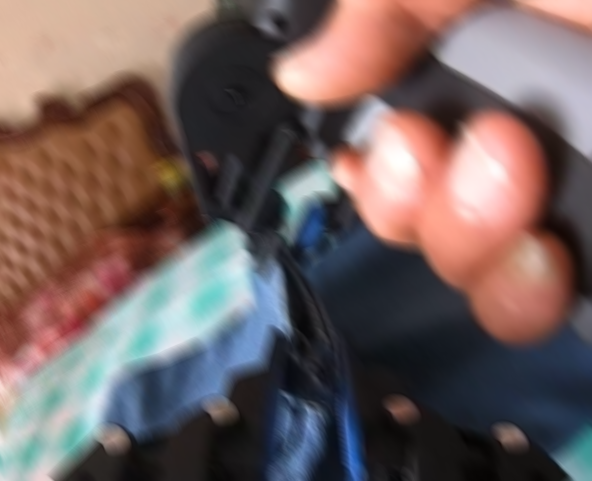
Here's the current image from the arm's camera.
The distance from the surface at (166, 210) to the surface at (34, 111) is 1.0 metres.
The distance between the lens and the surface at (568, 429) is 0.1 metres.
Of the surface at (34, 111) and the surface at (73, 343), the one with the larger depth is the surface at (34, 111).
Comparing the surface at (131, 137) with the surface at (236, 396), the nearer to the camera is the surface at (236, 396).
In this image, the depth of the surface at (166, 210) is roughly 1.2 metres.
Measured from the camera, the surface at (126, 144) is 1.4 metres away.
